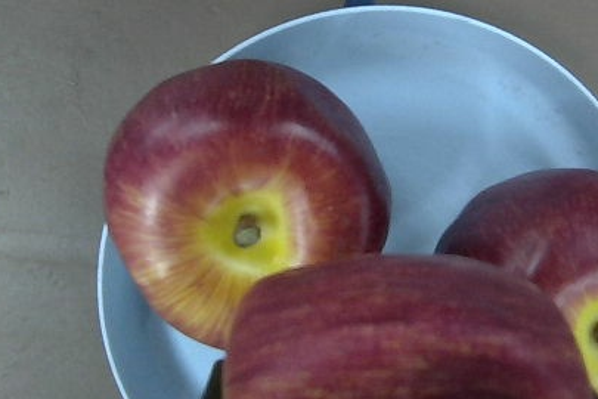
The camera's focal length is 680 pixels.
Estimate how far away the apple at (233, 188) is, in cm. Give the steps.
True span ≈ 6.9 cm
Endpoints: (123, 258), (352, 114)
Span in pixels = √((352 − 123)² + (258 − 114)²) = 271 px
Depth = focal length × true span ÷ span in pixels = 680 × 6.9 ÷ 271 = 17.3 cm
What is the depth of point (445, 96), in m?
0.232
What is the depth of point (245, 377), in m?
0.111
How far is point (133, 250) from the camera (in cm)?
16.7
